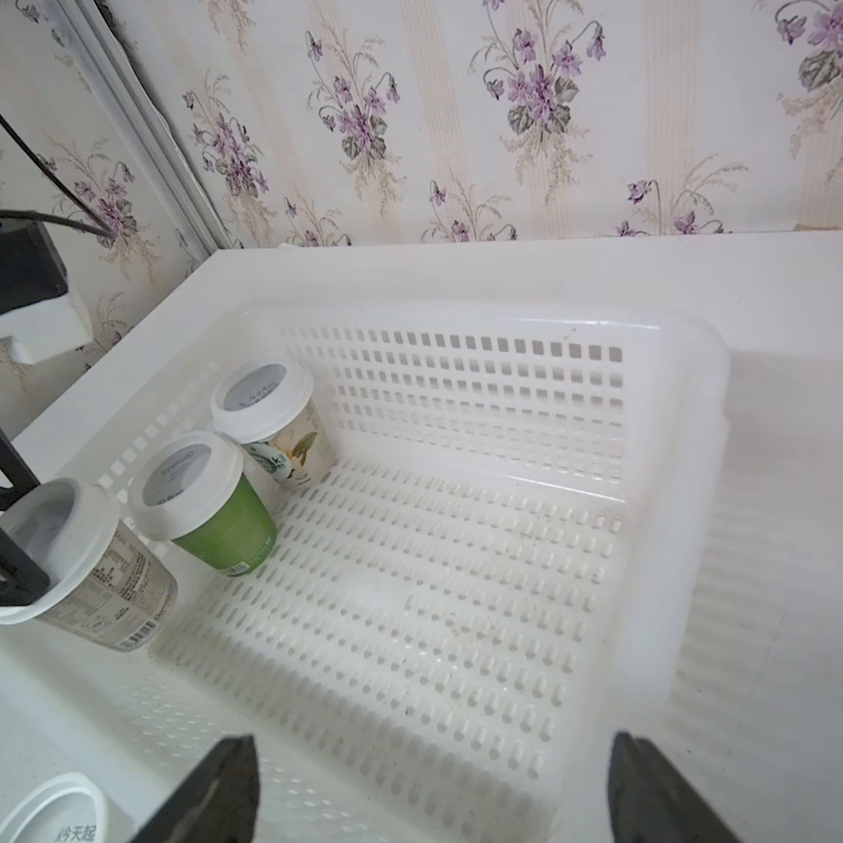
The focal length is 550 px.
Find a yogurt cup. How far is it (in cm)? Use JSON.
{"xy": [262, 403], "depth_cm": 36.6}
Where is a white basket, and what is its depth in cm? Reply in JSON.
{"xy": [453, 628], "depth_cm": 30.8}
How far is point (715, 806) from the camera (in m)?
0.224
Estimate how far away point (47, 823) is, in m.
0.234
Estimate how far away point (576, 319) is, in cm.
28.8
